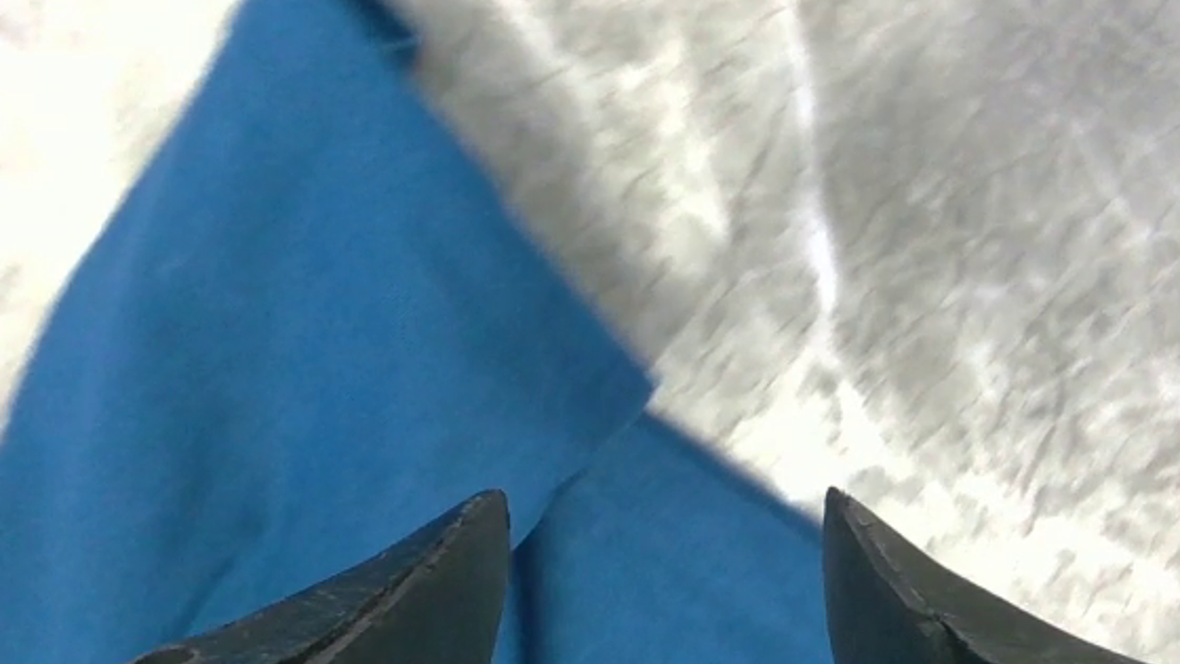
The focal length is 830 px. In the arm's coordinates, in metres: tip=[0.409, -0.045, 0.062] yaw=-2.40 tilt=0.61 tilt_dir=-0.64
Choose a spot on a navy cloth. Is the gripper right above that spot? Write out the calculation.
Navy cloth: pixel (310, 342)
Going straight down, the gripper lands at: (696, 434)
Gap right in the image ≈ -0.077 m
Gap up in the image ≈ 0.026 m
Image right, in the arm's axes = (cos(yaw), sin(yaw)) = (cos(-2.40), sin(-2.40)) = (-0.737, -0.675)
Image up, in the arm's axes = (-sin(yaw), cos(yaw)) = (0.675, -0.737)
Move = gap right * image right + gap up * image up = -0.077 * (-0.737, -0.675) + 0.026 * (0.675, -0.737) = (0.074, 0.033) m
New position = tip + move = (0.409, -0.045) + (0.074, 0.033) = (0.483, -0.012) m
Distance to move = sqrt(0.074^2 + 0.033^2) = 0.081 m
Lined up (within 0.02 m)? 0.081 >= 0.02, so no
